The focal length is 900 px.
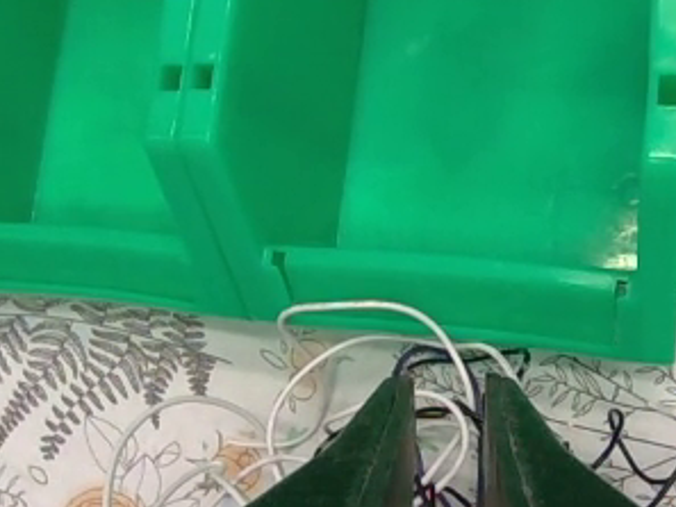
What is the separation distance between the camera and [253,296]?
0.842 ft

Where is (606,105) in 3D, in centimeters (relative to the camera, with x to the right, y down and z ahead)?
(8.1, -4.5, 26.2)

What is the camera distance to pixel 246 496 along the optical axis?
29.2 cm

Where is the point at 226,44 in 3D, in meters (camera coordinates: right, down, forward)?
(-0.026, -0.051, 0.225)

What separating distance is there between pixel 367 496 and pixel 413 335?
0.527ft

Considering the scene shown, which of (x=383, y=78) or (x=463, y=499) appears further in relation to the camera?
(x=383, y=78)

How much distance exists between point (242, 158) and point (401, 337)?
6.7cm

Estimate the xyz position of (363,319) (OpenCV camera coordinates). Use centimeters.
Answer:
(0.7, 1.8, 24.7)

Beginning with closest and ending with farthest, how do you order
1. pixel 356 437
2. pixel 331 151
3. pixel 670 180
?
pixel 356 437, pixel 670 180, pixel 331 151

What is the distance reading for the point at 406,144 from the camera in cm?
28.5

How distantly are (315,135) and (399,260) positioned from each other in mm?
54

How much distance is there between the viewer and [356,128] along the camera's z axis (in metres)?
0.292

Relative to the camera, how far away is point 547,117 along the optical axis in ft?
0.882

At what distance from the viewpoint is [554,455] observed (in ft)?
0.341

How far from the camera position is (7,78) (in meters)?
0.325

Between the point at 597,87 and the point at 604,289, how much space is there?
7.9 centimetres

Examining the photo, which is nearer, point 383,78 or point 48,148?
point 383,78

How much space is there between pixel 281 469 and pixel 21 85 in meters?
0.163

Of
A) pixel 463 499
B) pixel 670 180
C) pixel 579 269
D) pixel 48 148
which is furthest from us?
pixel 48 148

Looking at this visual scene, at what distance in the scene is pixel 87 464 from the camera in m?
0.317

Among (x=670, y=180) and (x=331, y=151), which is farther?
(x=331, y=151)

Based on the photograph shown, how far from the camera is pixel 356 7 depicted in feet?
0.951

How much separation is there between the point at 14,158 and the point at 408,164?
0.143 metres
